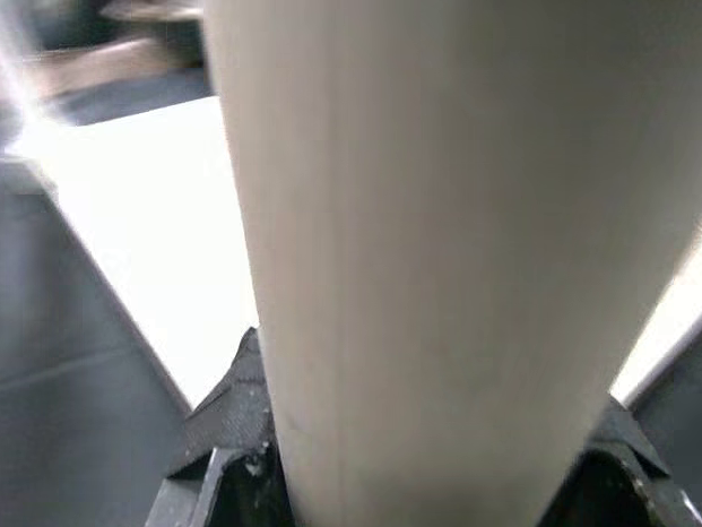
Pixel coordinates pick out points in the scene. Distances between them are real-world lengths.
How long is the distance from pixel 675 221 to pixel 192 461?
0.060 meters

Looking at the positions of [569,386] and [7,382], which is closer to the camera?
[569,386]

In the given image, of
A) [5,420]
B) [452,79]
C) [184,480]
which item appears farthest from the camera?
[5,420]

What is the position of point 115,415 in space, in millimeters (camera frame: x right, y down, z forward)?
(-120, 78, 232)

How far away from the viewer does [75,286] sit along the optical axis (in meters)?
0.312

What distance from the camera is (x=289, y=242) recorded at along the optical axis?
47 mm

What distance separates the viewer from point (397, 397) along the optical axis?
0.051 m

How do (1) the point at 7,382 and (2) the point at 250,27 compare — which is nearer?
(2) the point at 250,27

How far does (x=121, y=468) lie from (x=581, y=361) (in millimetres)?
225

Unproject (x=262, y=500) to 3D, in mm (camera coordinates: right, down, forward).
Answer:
(-12, 32, 61)

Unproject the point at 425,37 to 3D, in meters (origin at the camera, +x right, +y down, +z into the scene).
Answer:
(0.006, -0.017, 0.034)

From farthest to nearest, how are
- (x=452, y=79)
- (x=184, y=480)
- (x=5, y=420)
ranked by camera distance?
(x=5, y=420)
(x=184, y=480)
(x=452, y=79)

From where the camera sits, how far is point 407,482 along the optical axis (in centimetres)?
5.4

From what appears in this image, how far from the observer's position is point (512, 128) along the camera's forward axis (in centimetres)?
3.6

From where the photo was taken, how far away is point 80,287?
12.25 inches

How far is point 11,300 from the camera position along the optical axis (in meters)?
0.305

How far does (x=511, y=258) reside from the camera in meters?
0.041

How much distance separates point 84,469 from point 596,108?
0.251m

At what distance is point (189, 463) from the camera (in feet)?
0.189

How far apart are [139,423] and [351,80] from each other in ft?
0.783

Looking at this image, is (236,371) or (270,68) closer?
(270,68)
